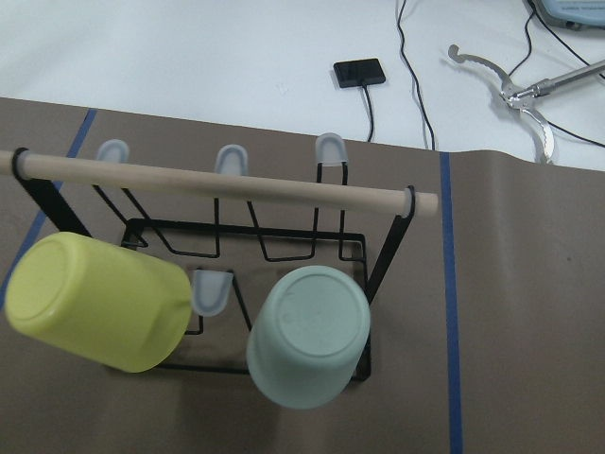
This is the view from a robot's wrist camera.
In the real world, how wide is the cup at column 309, row 333? Measure in centimeters. Number only.
Answer: 5.8
Actual length of the cup at column 309, row 333, please. Measure in centimeters. Number only.
Answer: 8.6
What distance is the cup at column 309, row 333 from the camera at? Measure in centimeters. Number only.
Answer: 22.2
